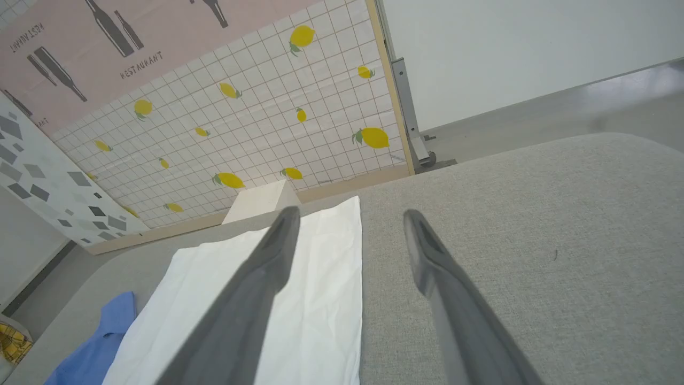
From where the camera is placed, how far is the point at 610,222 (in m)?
0.248

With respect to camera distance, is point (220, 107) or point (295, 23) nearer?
point (295, 23)

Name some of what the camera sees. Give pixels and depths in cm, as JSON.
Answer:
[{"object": "white cloth", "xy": [315, 299], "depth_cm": 28.8}]

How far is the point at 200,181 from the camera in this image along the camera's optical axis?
3.310 ft

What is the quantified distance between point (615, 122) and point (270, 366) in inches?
45.61

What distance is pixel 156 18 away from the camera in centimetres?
66.6

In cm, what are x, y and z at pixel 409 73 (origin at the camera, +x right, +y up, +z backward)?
(22.6, 39.8, -87.9)

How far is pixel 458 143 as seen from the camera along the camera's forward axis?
39.11 inches

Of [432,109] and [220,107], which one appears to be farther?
[432,109]

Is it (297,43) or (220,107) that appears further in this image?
(220,107)

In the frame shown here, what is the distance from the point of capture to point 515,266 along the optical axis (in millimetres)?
246

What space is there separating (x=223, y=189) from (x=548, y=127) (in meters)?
1.203

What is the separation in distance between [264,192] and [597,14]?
3.907ft

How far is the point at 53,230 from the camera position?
1.517 m

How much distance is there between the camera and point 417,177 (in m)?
0.406

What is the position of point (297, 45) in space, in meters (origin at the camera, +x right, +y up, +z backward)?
(-0.119, 0.389, -0.689)

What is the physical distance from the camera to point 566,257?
237mm

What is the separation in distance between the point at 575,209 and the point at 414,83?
0.739 m
